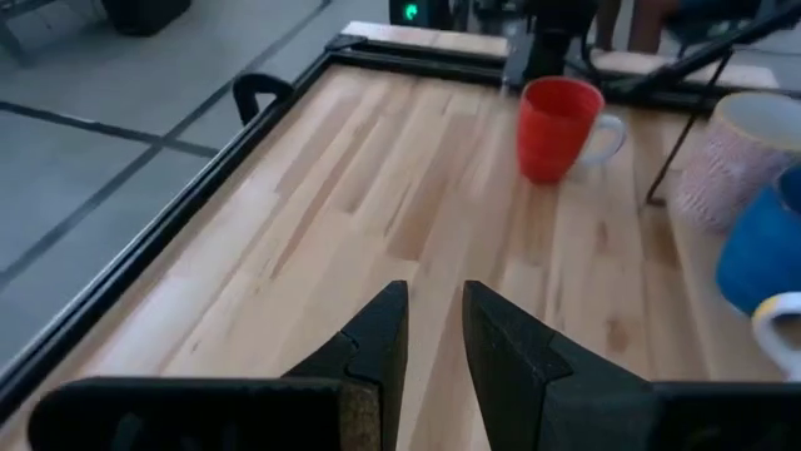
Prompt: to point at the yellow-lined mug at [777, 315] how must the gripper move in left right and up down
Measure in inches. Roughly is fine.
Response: right 9 inches, down 3 inches

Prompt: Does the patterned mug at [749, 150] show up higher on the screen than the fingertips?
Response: yes

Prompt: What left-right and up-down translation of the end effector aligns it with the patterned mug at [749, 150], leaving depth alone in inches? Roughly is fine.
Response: right 10 inches, up 0 inches

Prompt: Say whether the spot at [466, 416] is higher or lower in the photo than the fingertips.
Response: lower

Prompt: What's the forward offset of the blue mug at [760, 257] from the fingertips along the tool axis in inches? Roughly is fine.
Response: approx. 7 inches

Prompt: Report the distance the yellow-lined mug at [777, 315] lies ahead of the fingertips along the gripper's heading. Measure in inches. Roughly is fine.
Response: approx. 5 inches

